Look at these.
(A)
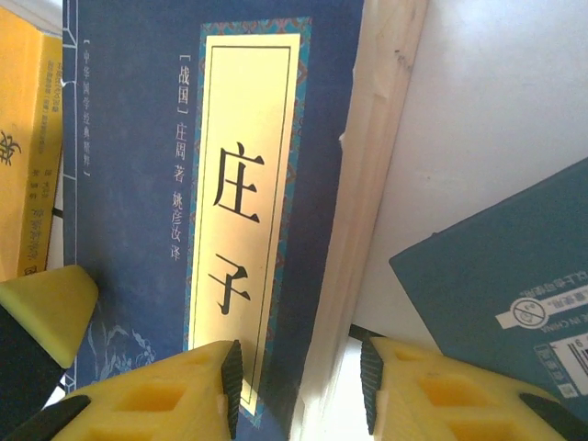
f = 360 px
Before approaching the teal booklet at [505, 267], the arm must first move 3.7 centimeters right and 3.5 centimeters up.
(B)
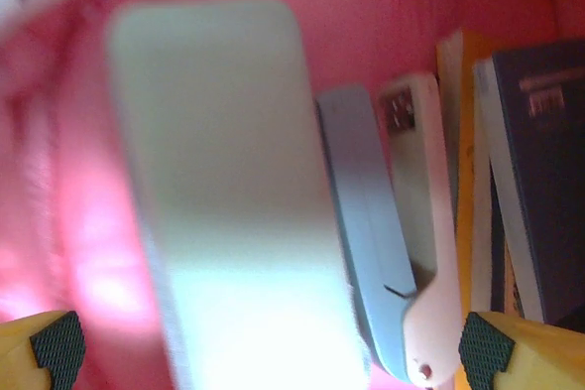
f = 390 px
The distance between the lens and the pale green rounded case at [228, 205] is 12.8 centimeters.
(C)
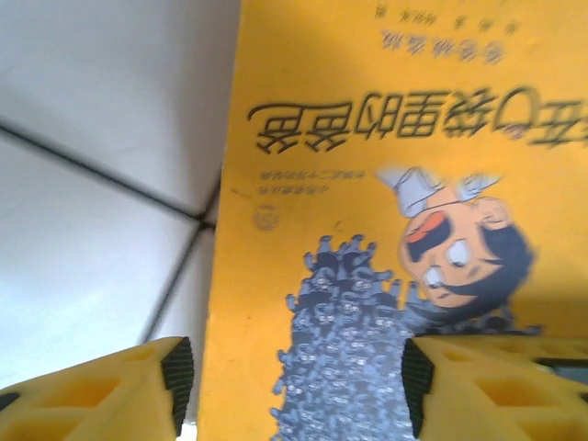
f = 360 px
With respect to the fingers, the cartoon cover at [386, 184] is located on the right.
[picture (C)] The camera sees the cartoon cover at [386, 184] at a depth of 12.1 centimeters.
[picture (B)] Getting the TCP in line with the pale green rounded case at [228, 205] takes 1.4 centimeters left and 1.0 centimeters up.
